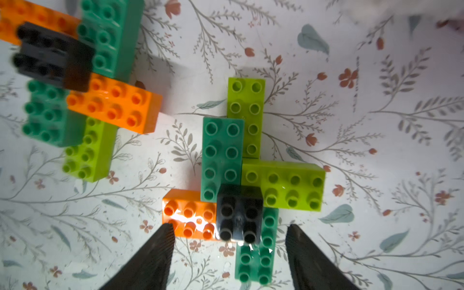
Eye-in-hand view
To touch the black lego brick at (54, 58), the robot must shift its gripper 4.7 in left, 3.4 in up and 2.2 in forward.
Along its own axes, the gripper should go toward the orange brick at (116, 103) by 3.5 in left and 2.2 in up.
The forward distance from the fingertips along the gripper's axis to the orange brick at (116, 103) is 2.5 in.
